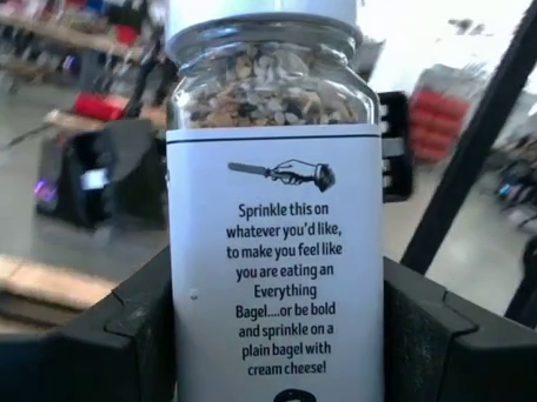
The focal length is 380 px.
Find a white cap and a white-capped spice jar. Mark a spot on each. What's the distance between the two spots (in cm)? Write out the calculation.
White cap: at (206, 0), depth ≈ 7.0 cm
White-capped spice jar: at (277, 194), depth ≈ 6.8 cm
Gap across the image ≈ 3.8 cm
Depth gap = 7.0 - 6.8 = 0.2 cm
Total distance = sqrt(gap across the image^2 + depth gap^2) = sqrt(3.8^2 + 0.2^2) = 3.8 cm
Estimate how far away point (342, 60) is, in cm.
7.5
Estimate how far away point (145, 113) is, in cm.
266.0
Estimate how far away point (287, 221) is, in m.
0.07
